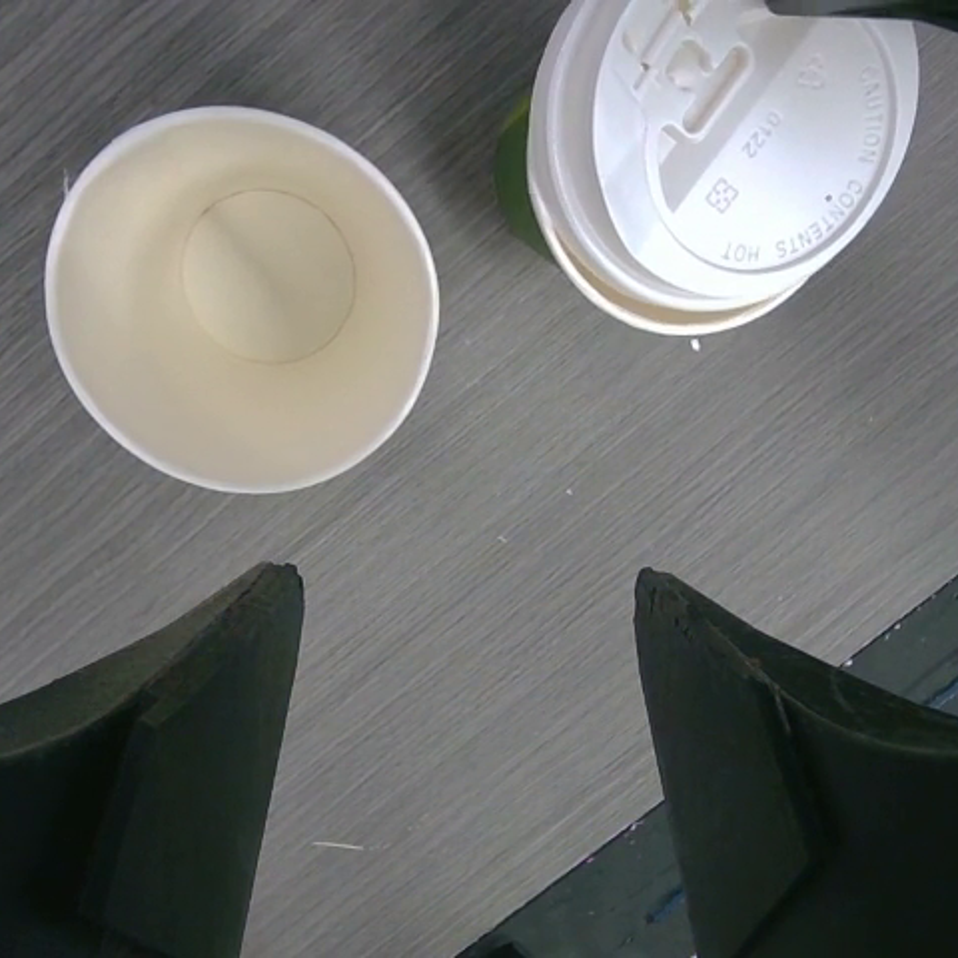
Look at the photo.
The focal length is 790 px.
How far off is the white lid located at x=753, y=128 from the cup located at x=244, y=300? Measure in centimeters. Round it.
Around 18cm.
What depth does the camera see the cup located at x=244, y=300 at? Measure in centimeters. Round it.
Roughly 28cm from the viewpoint.
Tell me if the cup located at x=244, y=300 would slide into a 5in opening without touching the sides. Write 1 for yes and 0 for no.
1
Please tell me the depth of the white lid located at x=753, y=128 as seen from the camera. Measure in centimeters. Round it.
17cm or so.
